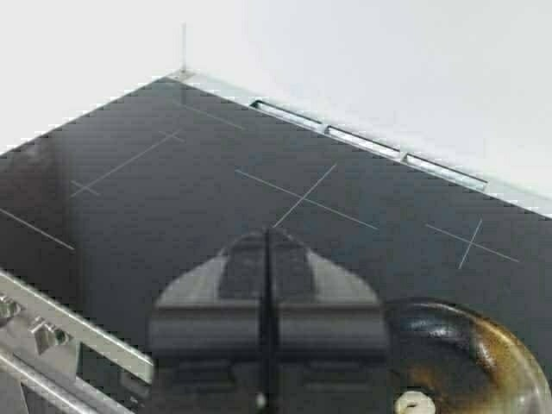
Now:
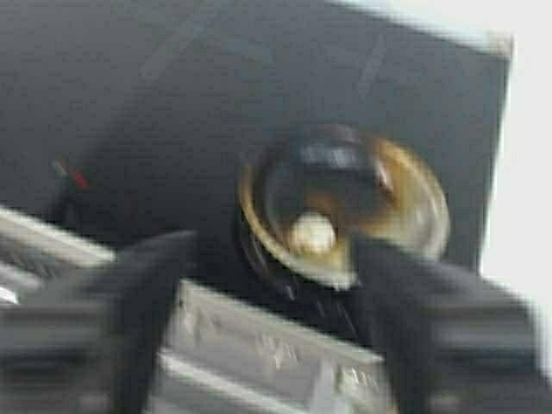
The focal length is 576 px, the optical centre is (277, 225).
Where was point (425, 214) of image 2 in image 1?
[529, 400]
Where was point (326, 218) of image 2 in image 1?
[429, 398]
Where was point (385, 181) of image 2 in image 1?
[488, 366]
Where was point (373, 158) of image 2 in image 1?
[475, 342]
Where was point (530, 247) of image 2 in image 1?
out of view
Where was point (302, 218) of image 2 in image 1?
[405, 398]
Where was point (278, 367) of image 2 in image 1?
out of view
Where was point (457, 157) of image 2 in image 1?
out of view
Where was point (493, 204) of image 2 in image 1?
out of view
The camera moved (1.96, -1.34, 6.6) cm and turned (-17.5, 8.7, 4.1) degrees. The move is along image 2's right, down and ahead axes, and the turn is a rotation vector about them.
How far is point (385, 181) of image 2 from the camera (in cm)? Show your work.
Match in image 1: (488, 366)
Lens distortion: small
Corrected for the turn = (488, 366) rotated by (17.5, -8.7, -4.1) degrees = (392, 174)
Shift in x = 392 - 385 = 7 px, too small to triangulate
Depth by eye: about 56.4 cm
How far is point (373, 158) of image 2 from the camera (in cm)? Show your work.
Match in image 1: (475, 342)
Lens distortion: small
Corrected for the turn = (475, 342) rotated by (17.5, -8.7, -4.1) degrees = (380, 152)
Shift in x = 380 - 373 = 7 px, too small to triangulate
Depth by eye: about 56.3 cm
